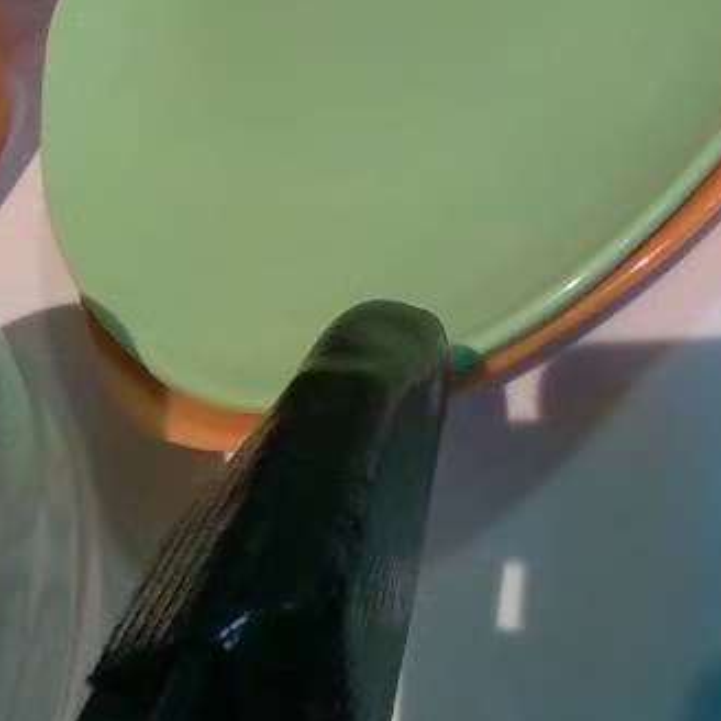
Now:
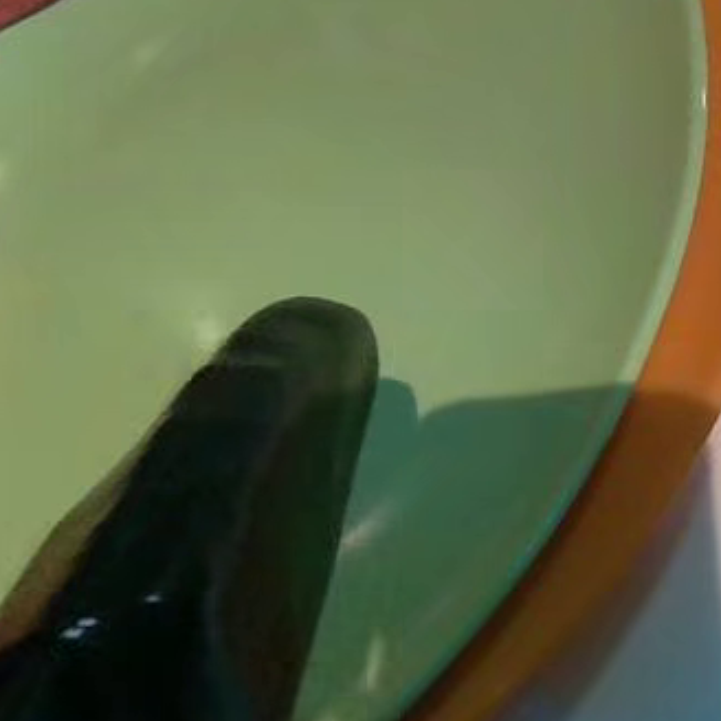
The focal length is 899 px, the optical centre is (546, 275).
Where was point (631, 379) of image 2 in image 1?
moved
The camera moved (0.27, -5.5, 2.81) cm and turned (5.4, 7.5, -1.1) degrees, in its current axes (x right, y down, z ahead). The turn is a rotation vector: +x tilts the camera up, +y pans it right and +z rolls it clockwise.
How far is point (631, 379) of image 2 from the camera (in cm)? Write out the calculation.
Match in image 1: it moved, so can't triangulate
Estimated depth: about 12.7 cm
